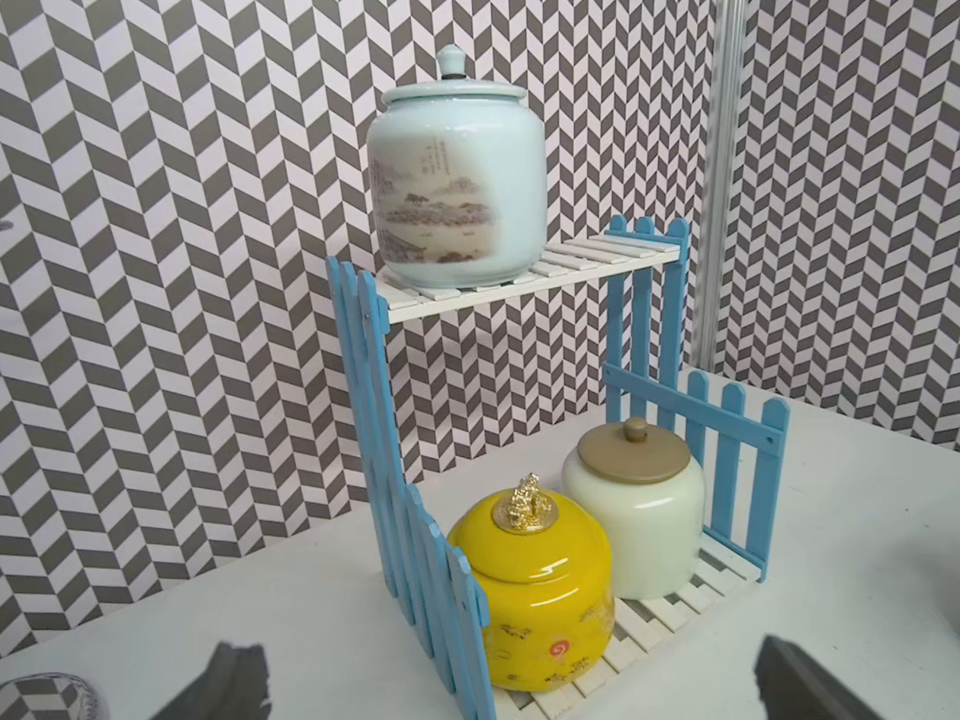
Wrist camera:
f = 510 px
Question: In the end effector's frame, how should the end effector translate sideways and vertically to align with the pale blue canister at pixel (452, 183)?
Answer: It's 2.0 centimeters to the left and 4.1 centimeters up.

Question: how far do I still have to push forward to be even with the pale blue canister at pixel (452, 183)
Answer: Around 26.4 centimeters forward.

